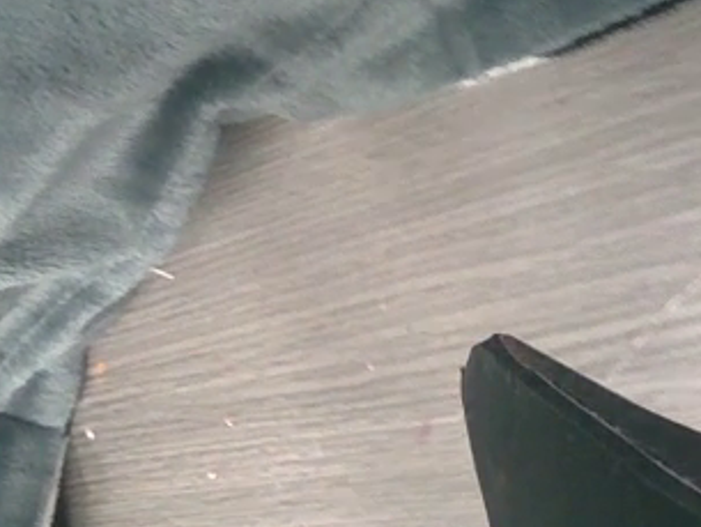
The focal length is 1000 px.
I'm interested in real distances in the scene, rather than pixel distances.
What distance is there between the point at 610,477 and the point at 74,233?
0.508 ft

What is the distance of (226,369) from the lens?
30.1 centimetres

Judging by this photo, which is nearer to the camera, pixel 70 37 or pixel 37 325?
pixel 70 37

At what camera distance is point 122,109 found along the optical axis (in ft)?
0.632

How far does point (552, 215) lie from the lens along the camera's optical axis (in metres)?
0.241

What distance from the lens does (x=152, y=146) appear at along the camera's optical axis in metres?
0.216

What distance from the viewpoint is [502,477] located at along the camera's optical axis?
5.41 inches

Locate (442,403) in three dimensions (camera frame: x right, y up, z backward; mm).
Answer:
(23, -37, -273)

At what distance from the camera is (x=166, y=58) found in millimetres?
181

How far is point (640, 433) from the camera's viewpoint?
107 millimetres

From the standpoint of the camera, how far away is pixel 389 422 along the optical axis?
0.929 ft

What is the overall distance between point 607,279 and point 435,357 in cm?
5.0

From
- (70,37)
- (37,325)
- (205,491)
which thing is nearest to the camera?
(70,37)

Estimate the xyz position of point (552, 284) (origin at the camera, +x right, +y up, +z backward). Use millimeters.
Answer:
(47, -5, -248)

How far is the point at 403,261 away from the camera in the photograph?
0.261m

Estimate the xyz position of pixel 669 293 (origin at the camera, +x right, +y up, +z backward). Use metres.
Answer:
(0.070, -0.007, -0.237)

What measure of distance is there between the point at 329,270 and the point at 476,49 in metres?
0.077

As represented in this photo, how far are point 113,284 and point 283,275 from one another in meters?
0.049

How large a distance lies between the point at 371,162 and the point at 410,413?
0.071 metres

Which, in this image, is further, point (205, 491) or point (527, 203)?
point (205, 491)

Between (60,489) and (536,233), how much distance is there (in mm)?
207

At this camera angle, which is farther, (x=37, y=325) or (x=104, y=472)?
(x=104, y=472)

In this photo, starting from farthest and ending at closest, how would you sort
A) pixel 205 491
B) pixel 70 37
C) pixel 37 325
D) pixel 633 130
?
1. pixel 205 491
2. pixel 37 325
3. pixel 633 130
4. pixel 70 37
